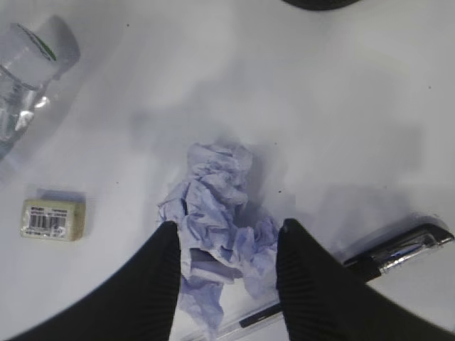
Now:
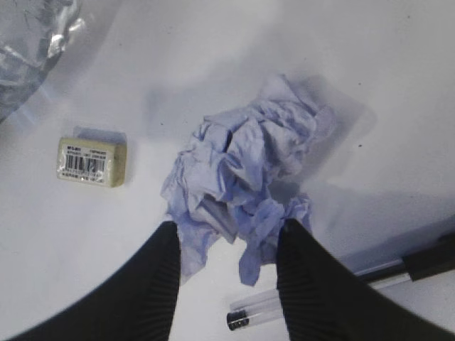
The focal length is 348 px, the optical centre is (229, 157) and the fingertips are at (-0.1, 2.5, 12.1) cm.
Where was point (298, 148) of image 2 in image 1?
[235, 182]
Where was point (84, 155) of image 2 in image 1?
[47, 214]
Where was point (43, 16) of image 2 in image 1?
[12, 99]
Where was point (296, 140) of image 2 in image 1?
[230, 177]
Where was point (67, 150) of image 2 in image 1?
[31, 210]
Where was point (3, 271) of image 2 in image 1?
out of view
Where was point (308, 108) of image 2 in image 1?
[226, 153]
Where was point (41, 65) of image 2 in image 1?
[10, 138]
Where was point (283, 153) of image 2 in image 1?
[227, 191]
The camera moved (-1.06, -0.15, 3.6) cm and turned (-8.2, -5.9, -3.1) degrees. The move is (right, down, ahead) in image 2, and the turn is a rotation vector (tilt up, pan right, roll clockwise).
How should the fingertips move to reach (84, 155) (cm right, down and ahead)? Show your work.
Match in image 1: (47, 214)
Lens distortion: small
Corrected for the turn = (47, 214) rotated by (8.2, 5.9, 3.1) degrees = (91, 154)
Disparity in x = 91 - 84 = 7 px, too small to triangulate
Depth ~ 17.5 cm
Right of the camera = (x - centre x) * depth / focal length = (84 - 229) * 17.5 / 348 = -7.3 cm
Down from the camera = (y - centre y) * depth / focal length = (155 - 157) * 17.5 / 348 = -0.1 cm
From the fingertips = (right, down, depth) - fingertips = (-7.3, -0.1, 17.5) - (-0.1, 2.5, 12.1) = (-7.2, -2.6, 5.4) cm
Between the fingers? no
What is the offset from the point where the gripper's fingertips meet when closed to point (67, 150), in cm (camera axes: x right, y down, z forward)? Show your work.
Match in image 1: (31, 210)
Lens distortion: small
Corrected for the turn = (31, 210) rotated by (8.2, 5.9, 3.1) degrees = (76, 149)
Disparity in x = 76 - 67 = 9 px, too small to triangulate
Depth ~ 17.7 cm
Right of the camera = (x - centre x) * depth / focal length = (67 - 229) * 17.7 / 348 = -8.2 cm
Down from the camera = (y - centre y) * depth / focal length = (150 - 157) * 17.7 / 348 = -0.4 cm
From the fingertips = (right, down, depth) - fingertips = (-8.2, -0.4, 17.7) - (-0.1, 2.5, 12.1) = (-8.1, -2.9, 5.6) cm
Between the fingers? no
